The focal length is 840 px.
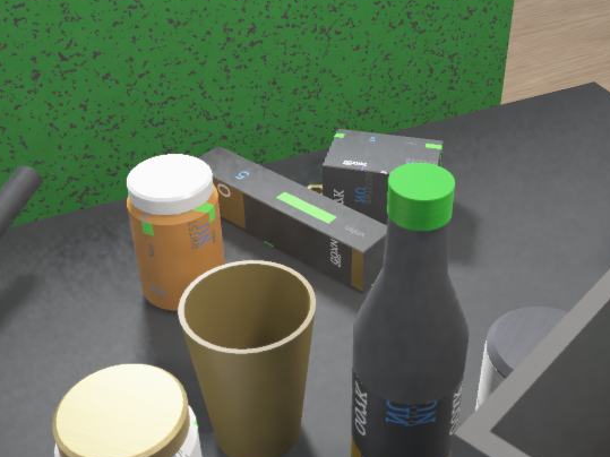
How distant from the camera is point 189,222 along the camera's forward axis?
0.60 meters

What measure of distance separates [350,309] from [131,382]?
274 mm

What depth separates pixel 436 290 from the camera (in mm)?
399

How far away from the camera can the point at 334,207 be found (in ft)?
2.23

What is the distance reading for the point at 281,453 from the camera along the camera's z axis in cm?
53.9

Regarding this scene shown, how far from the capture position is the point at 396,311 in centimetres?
40.3

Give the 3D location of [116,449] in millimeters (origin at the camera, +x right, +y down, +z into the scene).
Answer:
(-80, 94, 369)

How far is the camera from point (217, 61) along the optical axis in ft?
3.07

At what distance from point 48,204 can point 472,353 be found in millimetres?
544

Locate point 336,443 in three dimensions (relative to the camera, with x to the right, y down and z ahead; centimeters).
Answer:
(2.1, 14.0, 54.8)

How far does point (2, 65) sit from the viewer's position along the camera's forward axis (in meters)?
0.85

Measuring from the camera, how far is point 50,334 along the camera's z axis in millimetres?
637
